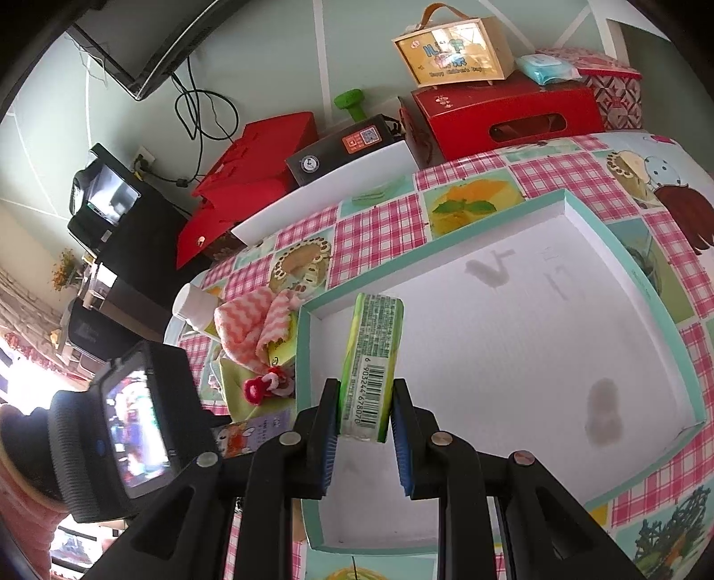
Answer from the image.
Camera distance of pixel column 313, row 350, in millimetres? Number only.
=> 265
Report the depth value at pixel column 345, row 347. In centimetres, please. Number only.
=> 25.6
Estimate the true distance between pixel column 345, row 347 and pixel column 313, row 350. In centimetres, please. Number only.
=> 3.3
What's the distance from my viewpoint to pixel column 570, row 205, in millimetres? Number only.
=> 181
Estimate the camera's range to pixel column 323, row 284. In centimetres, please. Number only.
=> 32.3
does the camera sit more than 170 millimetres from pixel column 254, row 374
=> yes
